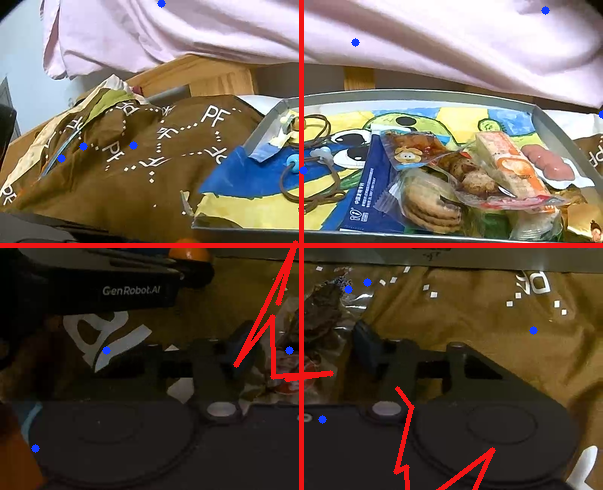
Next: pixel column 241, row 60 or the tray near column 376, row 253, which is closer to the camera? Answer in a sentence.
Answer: Between the tray near column 376, row 253 and pixel column 241, row 60, the nearer to the camera turns out to be the tray near column 376, row 253.
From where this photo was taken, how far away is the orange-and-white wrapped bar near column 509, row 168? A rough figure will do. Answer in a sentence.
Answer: The z-distance from the camera to the orange-and-white wrapped bar near column 509, row 168 is 0.17 meters.
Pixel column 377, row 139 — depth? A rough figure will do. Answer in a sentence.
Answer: The z-distance from the camera to pixel column 377, row 139 is 0.25 meters.
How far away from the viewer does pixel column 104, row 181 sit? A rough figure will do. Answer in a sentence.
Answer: In camera coordinates, pixel column 104, row 181 has a depth of 0.23 meters.
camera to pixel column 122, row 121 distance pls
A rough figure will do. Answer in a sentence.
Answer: From where the picture was taken, pixel column 122, row 121 is about 0.28 meters away.
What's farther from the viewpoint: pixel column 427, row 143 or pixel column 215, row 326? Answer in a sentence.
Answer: Looking at pixel column 427, row 143 and pixel column 215, row 326, the one further back is pixel column 427, row 143.
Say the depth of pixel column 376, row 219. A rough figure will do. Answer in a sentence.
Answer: Pixel column 376, row 219 is at a depth of 0.19 meters.
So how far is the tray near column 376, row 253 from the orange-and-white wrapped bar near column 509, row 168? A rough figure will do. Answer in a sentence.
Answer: The estimated distance from the orange-and-white wrapped bar near column 509, row 168 to the tray near column 376, row 253 is 0.13 meters.
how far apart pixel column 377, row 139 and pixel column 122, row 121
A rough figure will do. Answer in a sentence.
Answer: Pixel column 377, row 139 and pixel column 122, row 121 sit about 0.32 meters from each other.
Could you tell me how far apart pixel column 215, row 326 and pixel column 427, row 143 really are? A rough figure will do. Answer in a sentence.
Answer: Measured point to point, pixel column 215, row 326 and pixel column 427, row 143 are 0.22 meters apart.
